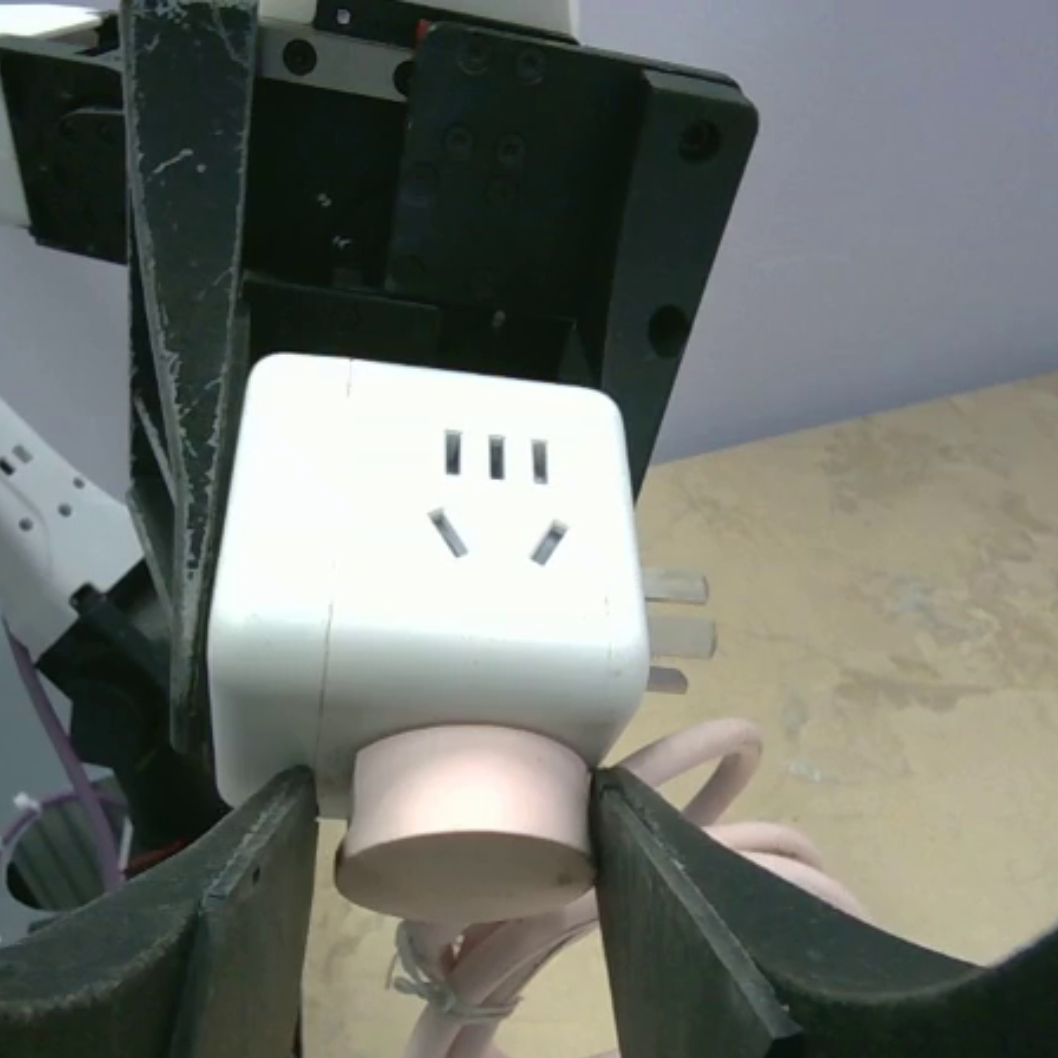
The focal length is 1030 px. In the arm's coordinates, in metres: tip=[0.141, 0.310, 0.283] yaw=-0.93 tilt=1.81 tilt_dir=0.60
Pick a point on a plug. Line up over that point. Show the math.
Plug: pixel (423, 636)
Where the gripper would land: (454, 762)
Gap right in the picture ~ 0.001 m
Gap up in the picture ~ -0.007 m, ignoring height (the point only appears above the landing spot because of the viewpoint)
Picture right, in the arm's axes = (cos(yaw), sin(yaw)) = (cos(-0.93), sin(-0.93)) = (0.598, -0.802)
Picture up, in the arm's axes = (-sin(yaw), cos(yaw)) = (0.802, 0.598)
Move = gap right * picture right + gap up * picture up = 0.001 * (0.598, -0.802) + (-0.007) * (0.802, 0.598) = (-0.005, -0.005) m
Goal = tip + move = (0.141, 0.310) + (-0.005, -0.005) = (0.136, 0.305) m
Distance to move = sqrt((-0.005)**2 + (-0.005)**2) = 0.007 m
Already lined up (within 0.02 m)? 0.007 < 0.02, so yes
